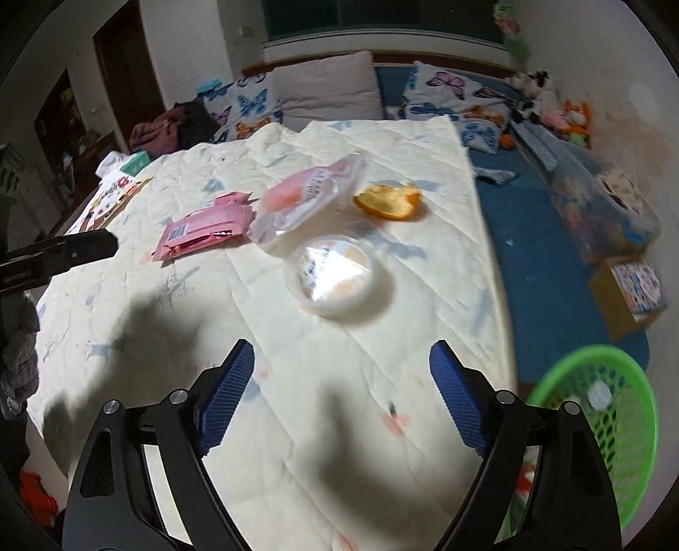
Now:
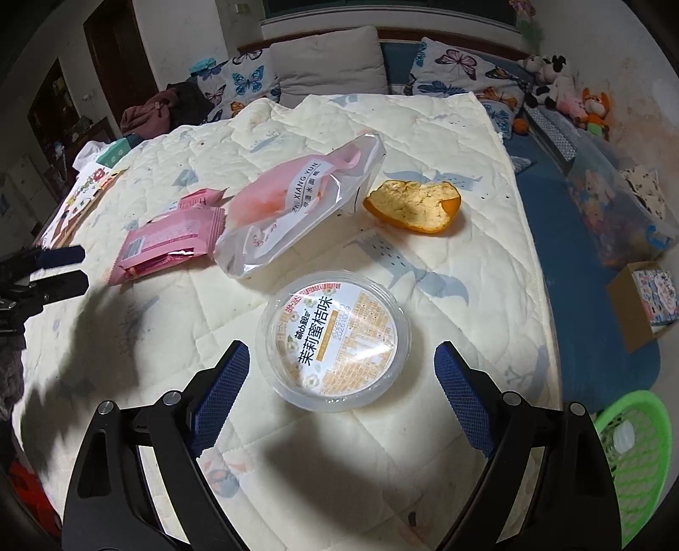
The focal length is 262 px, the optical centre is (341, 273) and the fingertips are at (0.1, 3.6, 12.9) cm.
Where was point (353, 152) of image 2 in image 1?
[345, 164]
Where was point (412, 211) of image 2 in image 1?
[388, 206]
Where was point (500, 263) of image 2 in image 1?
[452, 238]
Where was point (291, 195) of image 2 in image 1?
[305, 191]
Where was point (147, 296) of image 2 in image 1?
[188, 267]
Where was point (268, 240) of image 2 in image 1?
[290, 219]
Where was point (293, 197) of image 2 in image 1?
[307, 192]
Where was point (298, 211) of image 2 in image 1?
[311, 200]
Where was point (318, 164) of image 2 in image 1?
[323, 172]
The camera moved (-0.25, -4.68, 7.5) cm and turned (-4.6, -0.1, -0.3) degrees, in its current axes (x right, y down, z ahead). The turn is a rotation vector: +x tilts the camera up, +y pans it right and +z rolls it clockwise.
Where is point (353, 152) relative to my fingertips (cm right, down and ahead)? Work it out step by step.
Same point in image 1: (345, 164)
Lens distortion: too large to triangulate
Depth by eye ≈ 13.7 cm
Right of the camera ≈ 0.7 cm
Down from the camera ≈ -6.8 cm
From the fingertips = (right, down, depth) − fingertips = (0.7, -6.8, 13.7) − (0.1, 3.6, 12.9) = (0.6, -10.4, 0.8) cm
Would closing now pinch that exact spot? no
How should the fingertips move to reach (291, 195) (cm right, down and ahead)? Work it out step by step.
Same point in image 1: (305, 191)
Lens distortion: too large to triangulate
Depth by eye ≈ 13.9 cm
Right of the camera ≈ -2.8 cm
Down from the camera ≈ -4.3 cm
From the fingertips = (right, down, depth) − fingertips = (-2.8, -4.3, 13.9) − (0.1, 3.6, 12.9) = (-2.9, -7.9, 1.0) cm
Would closing now pinch that exact spot? no
